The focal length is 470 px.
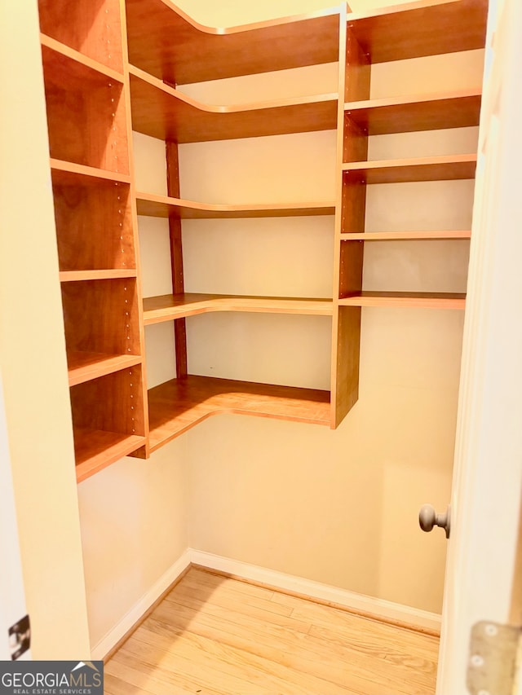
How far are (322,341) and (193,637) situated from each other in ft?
4.77

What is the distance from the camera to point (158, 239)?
7.25 feet

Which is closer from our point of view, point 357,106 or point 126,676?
point 357,106

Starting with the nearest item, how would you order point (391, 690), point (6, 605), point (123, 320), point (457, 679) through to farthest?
point (457, 679) → point (6, 605) → point (123, 320) → point (391, 690)

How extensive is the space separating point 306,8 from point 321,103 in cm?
62

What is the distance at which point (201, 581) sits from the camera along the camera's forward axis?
248 centimetres

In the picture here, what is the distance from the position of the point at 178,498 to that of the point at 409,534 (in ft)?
3.90

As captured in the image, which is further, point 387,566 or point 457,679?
point 387,566

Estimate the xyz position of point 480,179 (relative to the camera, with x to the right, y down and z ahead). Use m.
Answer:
(0.41, -0.32, 0.88)

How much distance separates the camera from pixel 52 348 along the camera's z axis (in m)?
0.95

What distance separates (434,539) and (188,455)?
4.22 feet

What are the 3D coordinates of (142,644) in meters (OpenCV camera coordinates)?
(-0.52, 1.31, 2.06)

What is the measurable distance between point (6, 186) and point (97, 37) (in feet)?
2.74

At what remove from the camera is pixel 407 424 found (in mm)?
2051

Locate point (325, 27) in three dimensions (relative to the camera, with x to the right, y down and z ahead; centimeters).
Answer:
(23, -112, 163)

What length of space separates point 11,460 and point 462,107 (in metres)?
1.67

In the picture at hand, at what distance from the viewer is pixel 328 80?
6.43ft

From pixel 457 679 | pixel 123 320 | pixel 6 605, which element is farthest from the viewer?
pixel 123 320

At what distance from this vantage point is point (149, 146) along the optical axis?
2129 millimetres

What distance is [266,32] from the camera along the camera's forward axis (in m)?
1.67

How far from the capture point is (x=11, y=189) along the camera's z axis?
83 cm

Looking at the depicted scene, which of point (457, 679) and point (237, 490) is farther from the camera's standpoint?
point (237, 490)

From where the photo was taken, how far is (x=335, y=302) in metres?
1.69
